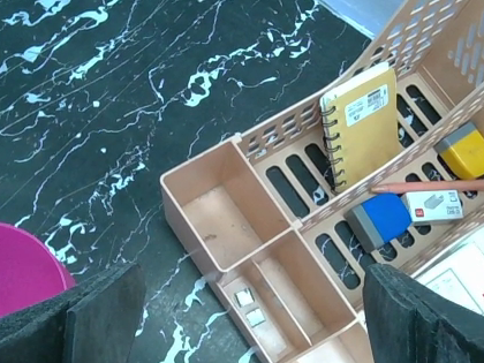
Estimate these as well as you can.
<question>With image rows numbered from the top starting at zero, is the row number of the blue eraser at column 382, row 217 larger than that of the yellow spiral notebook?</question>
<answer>yes</answer>
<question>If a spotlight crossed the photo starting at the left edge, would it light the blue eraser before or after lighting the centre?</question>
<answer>after</answer>
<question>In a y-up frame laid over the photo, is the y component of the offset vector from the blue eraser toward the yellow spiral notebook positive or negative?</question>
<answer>positive</answer>
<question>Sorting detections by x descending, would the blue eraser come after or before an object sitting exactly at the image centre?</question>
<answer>before</answer>
